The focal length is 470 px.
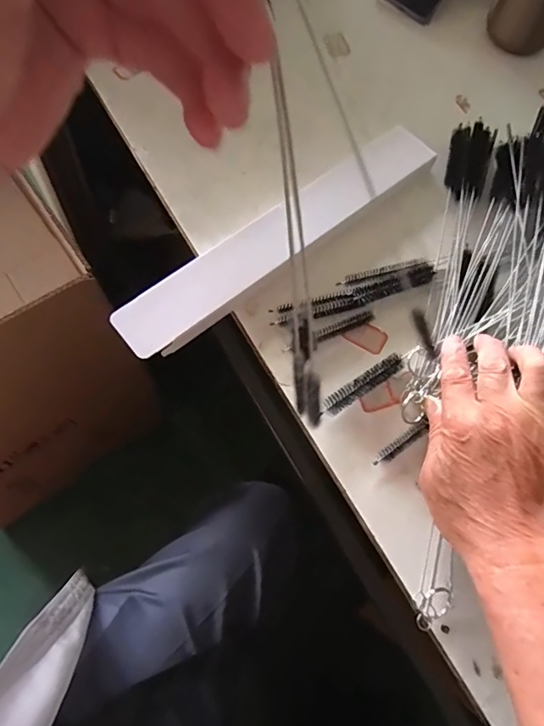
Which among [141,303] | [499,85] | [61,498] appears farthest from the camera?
[61,498]

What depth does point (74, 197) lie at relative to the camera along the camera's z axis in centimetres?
79.9

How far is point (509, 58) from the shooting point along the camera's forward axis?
1.758 ft

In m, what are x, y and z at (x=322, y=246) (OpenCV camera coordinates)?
(0.045, -0.105, 0.427)

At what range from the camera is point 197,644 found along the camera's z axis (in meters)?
0.430

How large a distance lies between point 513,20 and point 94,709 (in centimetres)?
76.5

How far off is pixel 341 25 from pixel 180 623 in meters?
0.638

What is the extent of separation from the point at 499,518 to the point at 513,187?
0.293 metres

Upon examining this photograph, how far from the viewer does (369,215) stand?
443 millimetres

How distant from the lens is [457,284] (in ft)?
1.348

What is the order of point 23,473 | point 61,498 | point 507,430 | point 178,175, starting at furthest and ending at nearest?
point 61,498, point 23,473, point 178,175, point 507,430

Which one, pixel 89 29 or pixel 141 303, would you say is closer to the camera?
pixel 89 29

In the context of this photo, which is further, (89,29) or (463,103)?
(463,103)

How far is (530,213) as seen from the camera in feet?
1.330

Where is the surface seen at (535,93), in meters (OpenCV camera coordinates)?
(0.289, -0.295, 0.520)

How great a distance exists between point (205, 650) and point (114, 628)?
8.3cm

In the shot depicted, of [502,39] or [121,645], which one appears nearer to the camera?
[121,645]

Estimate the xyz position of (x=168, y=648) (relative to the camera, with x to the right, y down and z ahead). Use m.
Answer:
(-0.093, 0.255, 0.424)

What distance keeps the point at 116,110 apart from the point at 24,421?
1.415 feet

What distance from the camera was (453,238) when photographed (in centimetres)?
43.2

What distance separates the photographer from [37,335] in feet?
1.752

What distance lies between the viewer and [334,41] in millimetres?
504

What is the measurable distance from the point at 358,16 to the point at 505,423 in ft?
1.599
